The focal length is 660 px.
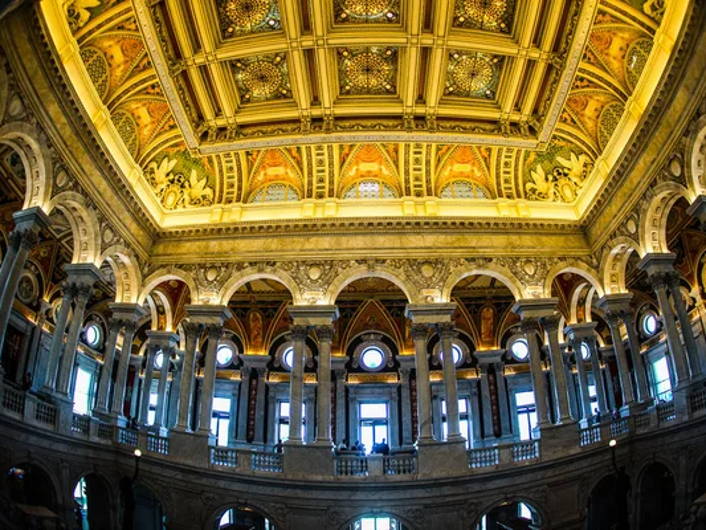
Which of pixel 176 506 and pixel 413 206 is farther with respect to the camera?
pixel 413 206

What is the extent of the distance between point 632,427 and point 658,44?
10.6 metres

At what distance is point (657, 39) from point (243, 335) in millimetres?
19633

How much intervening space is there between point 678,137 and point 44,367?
22.4 meters

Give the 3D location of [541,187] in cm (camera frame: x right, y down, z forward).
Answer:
(690, -284, 2401)

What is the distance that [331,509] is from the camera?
19.1 metres

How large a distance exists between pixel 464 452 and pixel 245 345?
40.1 feet

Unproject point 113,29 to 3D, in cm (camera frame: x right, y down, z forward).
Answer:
(-654, -642, 1816)

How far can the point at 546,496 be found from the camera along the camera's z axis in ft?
61.8

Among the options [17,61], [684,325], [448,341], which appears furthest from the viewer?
[448,341]

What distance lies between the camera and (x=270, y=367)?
95.2ft

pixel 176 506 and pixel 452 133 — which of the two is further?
pixel 452 133

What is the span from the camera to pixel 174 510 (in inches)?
743

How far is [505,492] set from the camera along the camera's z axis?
62.6 ft

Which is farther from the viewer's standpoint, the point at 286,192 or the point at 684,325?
the point at 286,192

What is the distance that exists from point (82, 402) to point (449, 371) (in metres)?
14.9

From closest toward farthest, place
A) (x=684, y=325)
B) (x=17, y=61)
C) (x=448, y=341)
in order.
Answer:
(x=17, y=61) < (x=684, y=325) < (x=448, y=341)

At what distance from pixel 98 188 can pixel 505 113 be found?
1324 centimetres

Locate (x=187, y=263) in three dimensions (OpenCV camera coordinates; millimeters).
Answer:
(-5743, -69, 23028)

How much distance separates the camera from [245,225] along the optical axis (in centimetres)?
2291

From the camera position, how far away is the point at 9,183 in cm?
2029

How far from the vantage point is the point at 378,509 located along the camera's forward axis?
62.9 feet

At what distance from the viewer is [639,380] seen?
66.9ft
